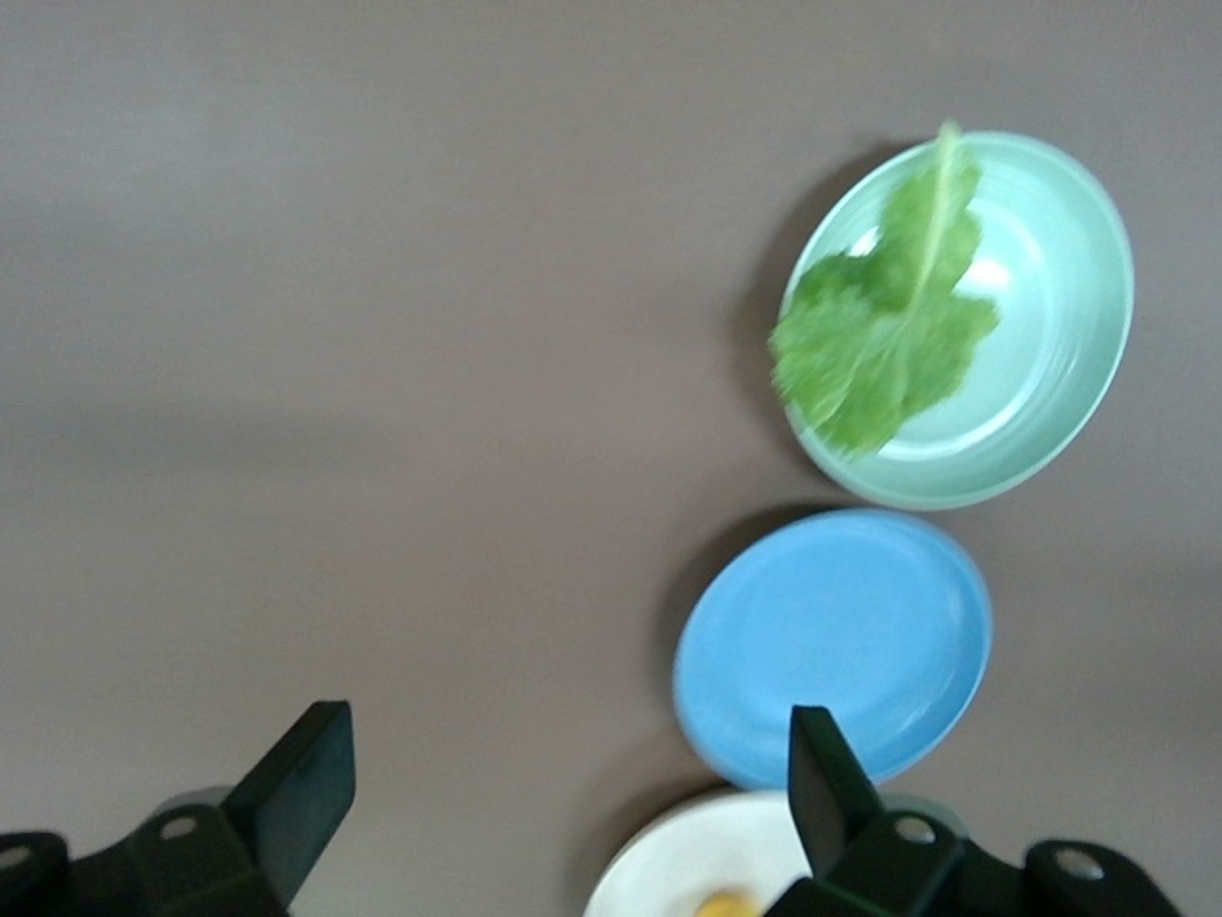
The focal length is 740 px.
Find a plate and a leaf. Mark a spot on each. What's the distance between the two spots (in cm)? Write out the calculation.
Plate: at (850, 612), depth ~ 46.3 cm
Leaf: at (875, 335), depth ~ 39.1 cm
Offset in the image plane ~ 16.1 cm
Depth offset = 46.3 - 39.1 = 7.2 cm
Straight-line distance = sqrt(offset in the image plane**2 + depth offset**2) = sqrt(16.1**2 + 7.2**2) = 17.6 cm
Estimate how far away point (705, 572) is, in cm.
45.2
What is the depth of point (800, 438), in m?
0.431
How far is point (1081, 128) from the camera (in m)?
0.393
